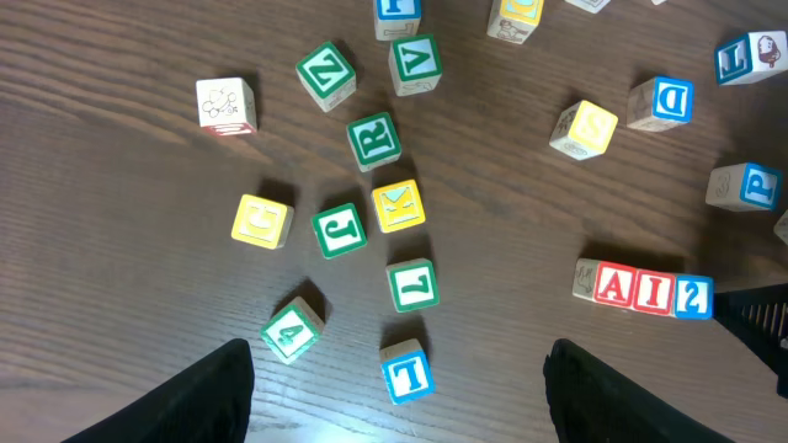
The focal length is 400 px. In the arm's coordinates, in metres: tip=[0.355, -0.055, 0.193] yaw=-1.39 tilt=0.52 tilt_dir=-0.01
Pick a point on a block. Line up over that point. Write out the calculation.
Block: pixel (326, 74)
Where the gripper would land: (364, 280)
Gap right in the picture ~ -0.029 m
Gap up in the picture ~ 0.140 m
Picture right, in the arm's axes = (cos(yaw), sin(yaw)) = (cos(-1.39), sin(-1.39)) = (0.180, -0.984)
Picture up, in the arm's axes = (-sin(yaw), cos(yaw)) = (0.984, 0.180)
Move = gap right * picture right + gap up * picture up = -0.029 * (0.180, -0.984) + 0.140 * (0.984, 0.180) = (0.133, 0.054) m
Target = tip + move = (0.355, -0.055) + (0.133, 0.054) = (0.488, -0.001) m
Distance to move = sqrt(0.133**2 + 0.054**2) = 0.144 m
Lined up before the move (within 0.02 m)? 0.144 >= 0.02, so no
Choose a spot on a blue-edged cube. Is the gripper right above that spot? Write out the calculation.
Blue-edged cube: pixel (403, 357)
Where the gripper would land: (364, 280)
Gap right in the picture ~ 0.025 m
Gap up in the picture ~ -0.048 m
Picture right, in the arm's axes = (cos(yaw), sin(yaw)) = (cos(-1.39), sin(-1.39)) = (0.180, -0.984)
Picture up, in the arm's axes = (-sin(yaw), cos(yaw)) = (0.984, 0.180)
Move = gap right * picture right + gap up * picture up = 0.025 * (0.180, -0.984) + (-0.048) * (0.984, 0.180) = (-0.043, -0.033) m
Target = tip + move = (0.355, -0.055) + (-0.043, -0.033) = (0.312, -0.088) m
Distance to move = sqrt((-0.043)**2 + (-0.033)**2) = 0.054 m
Lined up (within 0.02 m)? 0.054 >= 0.02, so no
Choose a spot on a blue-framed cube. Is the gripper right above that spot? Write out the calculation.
Blue-framed cube: pixel (693, 300)
Where the gripper would land: (364, 280)
Gap right in the picture ~ 0.235 m
Gap up in the picture ~ -0.011 m
Picture right, in the arm's axes = (cos(yaw), sin(yaw)) = (cos(-1.39), sin(-1.39)) = (0.180, -0.984)
Picture up, in the arm's axes = (-sin(yaw), cos(yaw)) = (0.984, 0.180)
Move = gap right * picture right + gap up * picture up = 0.235 * (0.180, -0.984) + (-0.011) * (0.984, 0.180) = (0.031, -0.233) m
Target = tip + move = (0.355, -0.055) + (0.031, -0.233) = (0.386, -0.288) m
Distance to move = sqrt(0.031**2 + (-0.233)**2) = 0.235 m
Lined up (within 0.02 m)? 0.235 >= 0.02, so no
